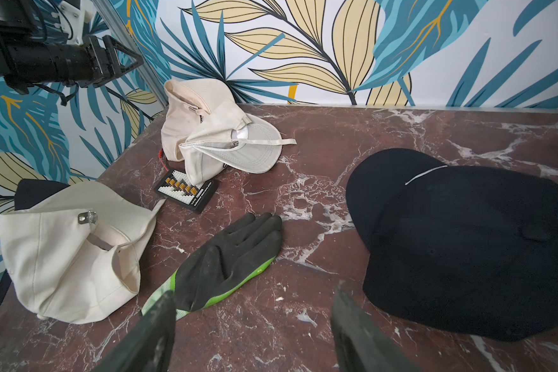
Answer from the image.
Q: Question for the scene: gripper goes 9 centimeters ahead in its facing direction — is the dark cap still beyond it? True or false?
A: false
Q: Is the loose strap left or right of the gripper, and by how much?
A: 2.6 centimeters to the right
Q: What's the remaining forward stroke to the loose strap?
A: 38.4 centimeters
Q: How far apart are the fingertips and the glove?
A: 25.4 centimeters
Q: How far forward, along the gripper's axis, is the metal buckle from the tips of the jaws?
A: 22.4 centimeters
